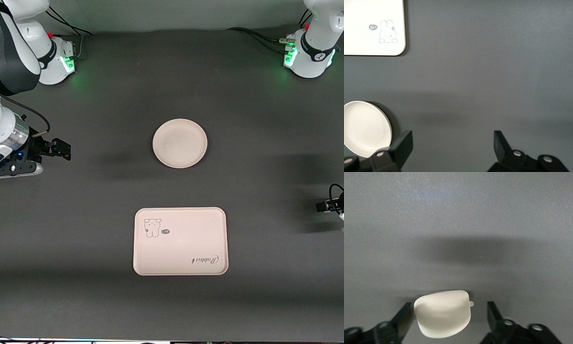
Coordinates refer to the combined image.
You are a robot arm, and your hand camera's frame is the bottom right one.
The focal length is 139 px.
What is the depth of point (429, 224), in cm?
14.1
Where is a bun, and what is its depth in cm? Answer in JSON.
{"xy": [443, 314], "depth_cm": 14.3}
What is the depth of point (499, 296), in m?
0.165
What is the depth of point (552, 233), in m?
0.147
